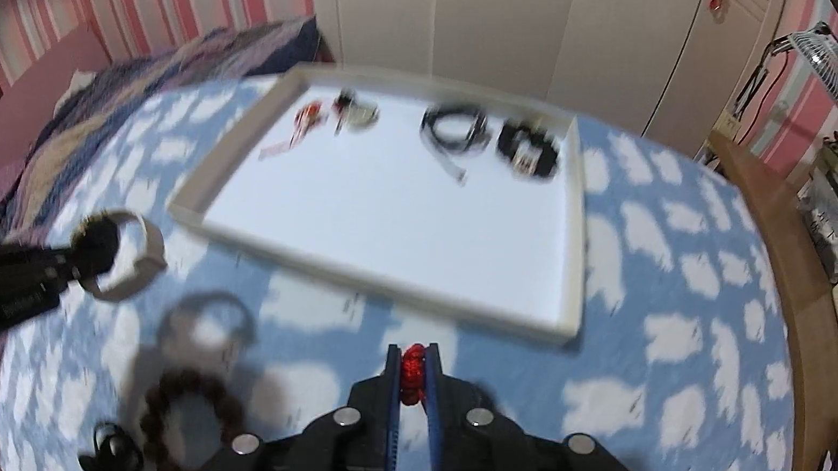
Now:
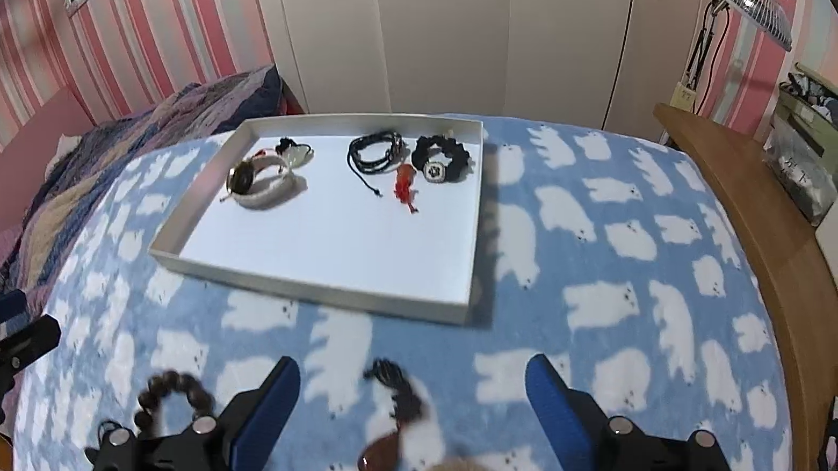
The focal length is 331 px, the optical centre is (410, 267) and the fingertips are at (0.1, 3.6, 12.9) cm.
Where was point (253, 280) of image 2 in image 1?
[306, 261]
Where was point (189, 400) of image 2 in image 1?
[216, 409]
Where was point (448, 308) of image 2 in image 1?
[552, 328]
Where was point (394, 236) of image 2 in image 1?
[479, 231]
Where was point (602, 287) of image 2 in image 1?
[676, 320]
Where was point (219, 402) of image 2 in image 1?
[254, 416]
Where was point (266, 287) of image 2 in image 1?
[323, 273]
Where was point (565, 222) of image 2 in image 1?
[648, 245]
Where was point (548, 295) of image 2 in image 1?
[632, 322]
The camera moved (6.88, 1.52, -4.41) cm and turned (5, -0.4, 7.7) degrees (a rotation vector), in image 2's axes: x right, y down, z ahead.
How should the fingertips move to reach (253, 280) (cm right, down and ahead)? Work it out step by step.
Match in image 1: (306, 261)
Lens distortion: too large to triangulate
Depth by eye ≈ 25.3 cm
Right of the camera ≈ -13.1 cm
Down from the camera ≈ 1.0 cm
From the fingertips = (right, down, depth) - fingertips = (-13.1, 1.0, 25.3) - (0.1, 3.6, 12.9) = (-13.2, -2.6, 12.4) cm
Is that point where the fingertips would close? no
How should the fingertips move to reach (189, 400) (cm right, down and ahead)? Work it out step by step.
Match in image 1: (216, 409)
Lens distortion: noticeable, but triangulation still works here
Corrected for the turn = (216, 409) rotated by (-5, 0.4, -7.7) degrees = (234, 470)
Parallax in y = 470 - 400 = 70 px
Pixels from centre = 470 - 267 = 203 px
Depth = (focal length × move down - pixels from centre × move ahead) / parallax = (331 × 1.52 - 203 × (-4.41)) / 70 = (503.12 - (-895.23)) / 70 = 1398.35 / 70 = 20.0 cm
Right of the camera ≈ -17.2 cm
Down from the camera ≈ 10.4 cm
From the fingertips = (right, down, depth) - fingertips = (-17.2, 10.4, 20.0) - (0.1, 3.6, 12.9) = (-17.3, 6.8, 7.1) cm
Is that point where the fingertips would close? no
